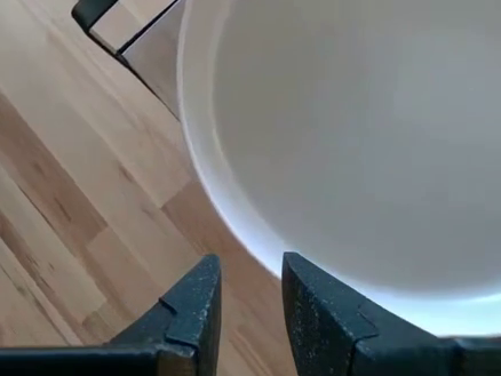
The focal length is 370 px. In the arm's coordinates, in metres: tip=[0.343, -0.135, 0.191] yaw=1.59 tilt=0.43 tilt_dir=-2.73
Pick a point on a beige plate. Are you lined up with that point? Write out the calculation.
Beige plate: at (394, 137)
Spot straight below the gripper: (272, 237)
Error right in the picture ≈ 0.054 m
Error up in the picture ≈ 0.048 m
Picture right, in the arm's axes = (cos(yaw), sin(yaw)) = (cos(1.59), sin(1.59)) = (-0.019, 1.000)
Picture up, in the arm's axes = (-sin(yaw), cos(yaw)) = (-1.000, -0.019)
Move = error right × picture right + error up × picture up = 0.054 × (-0.019, 1.000) + 0.048 × (-1.000, -0.019) = (-0.049, 0.053) m
New position = tip + move = (0.343, -0.135) + (-0.049, 0.053) = (0.294, -0.082) m
Length of the move = √((-0.049)² + 0.053²) = 0.072 m
Lined up (within 0.02 m)? 0.072 ≥ 0.02, so no
